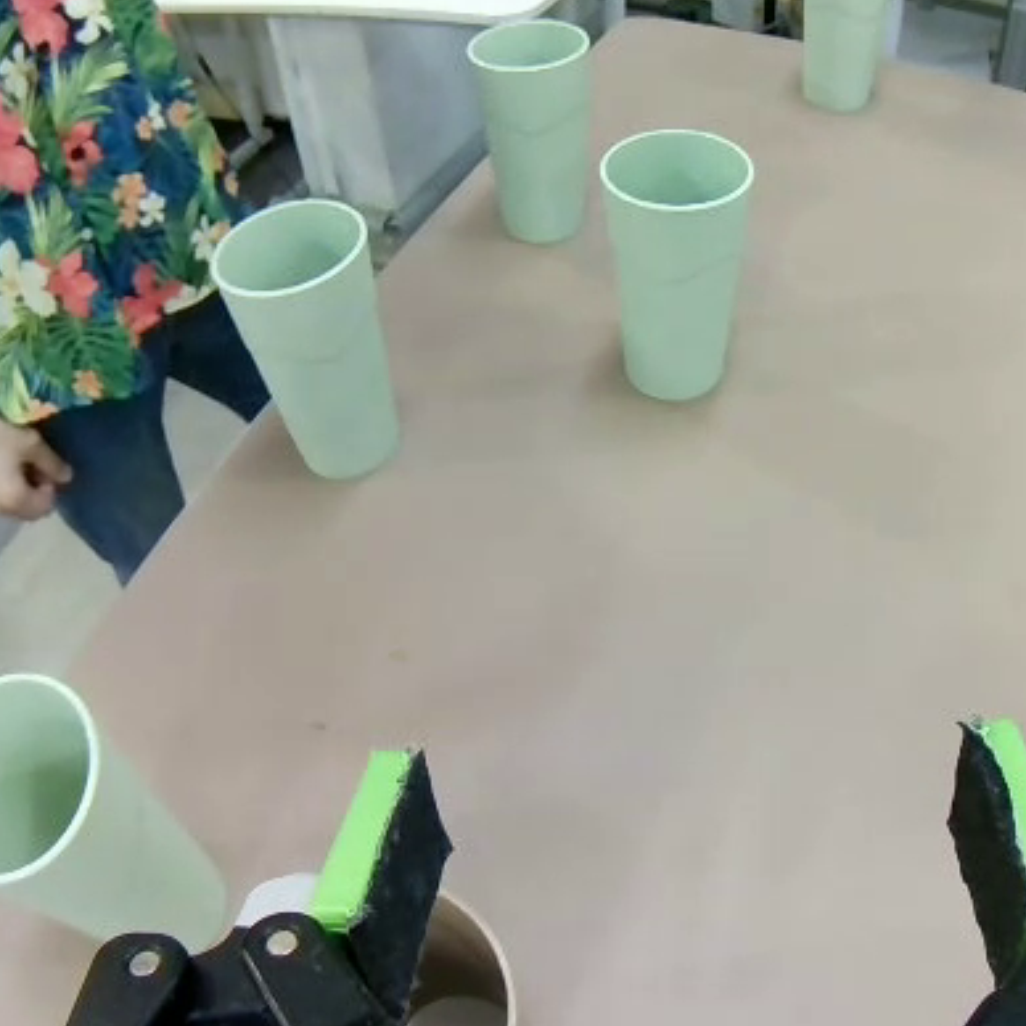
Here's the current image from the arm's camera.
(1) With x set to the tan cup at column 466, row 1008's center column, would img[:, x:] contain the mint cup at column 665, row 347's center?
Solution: yes
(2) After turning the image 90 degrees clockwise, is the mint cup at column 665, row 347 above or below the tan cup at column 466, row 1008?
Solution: below
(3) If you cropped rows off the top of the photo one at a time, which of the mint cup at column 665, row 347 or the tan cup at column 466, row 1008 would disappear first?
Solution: the mint cup
